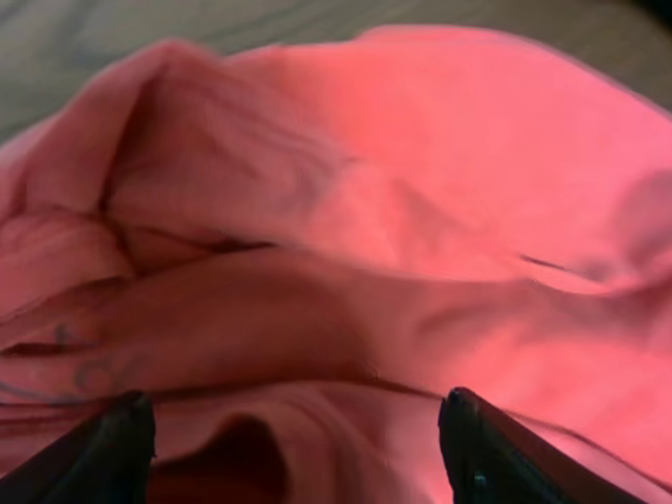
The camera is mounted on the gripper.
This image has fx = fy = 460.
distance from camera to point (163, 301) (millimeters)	147
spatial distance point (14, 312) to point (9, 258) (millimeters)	17
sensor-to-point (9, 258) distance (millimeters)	130
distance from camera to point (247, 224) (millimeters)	155
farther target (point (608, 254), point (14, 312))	point (608, 254)
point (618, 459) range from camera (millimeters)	152
